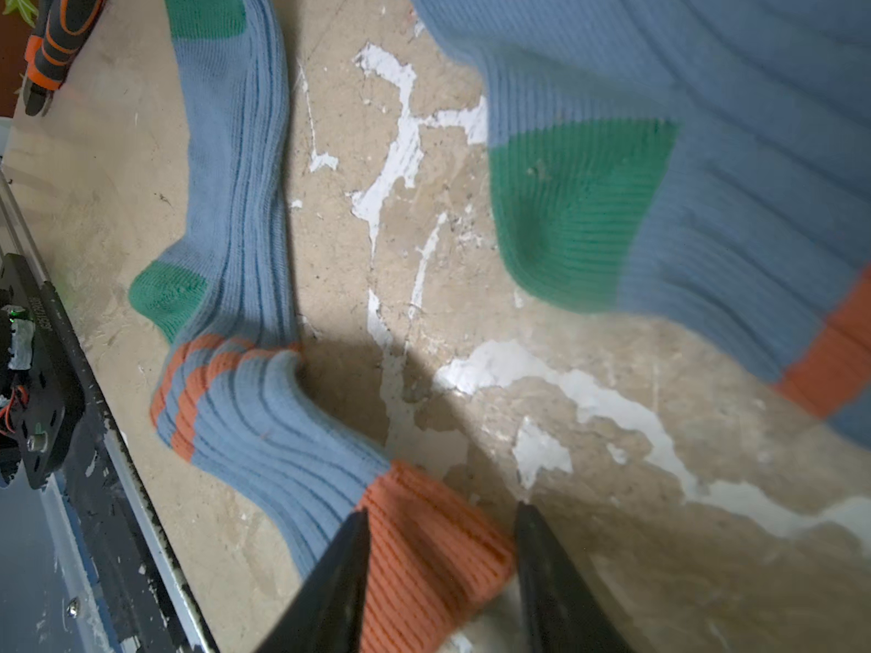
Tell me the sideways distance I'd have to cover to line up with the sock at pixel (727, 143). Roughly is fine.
Right by 6 cm
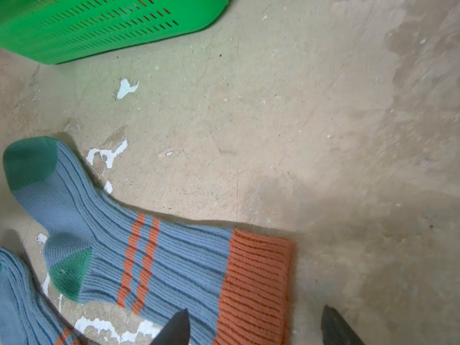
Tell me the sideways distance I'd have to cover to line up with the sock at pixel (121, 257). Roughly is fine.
Left by 11 cm
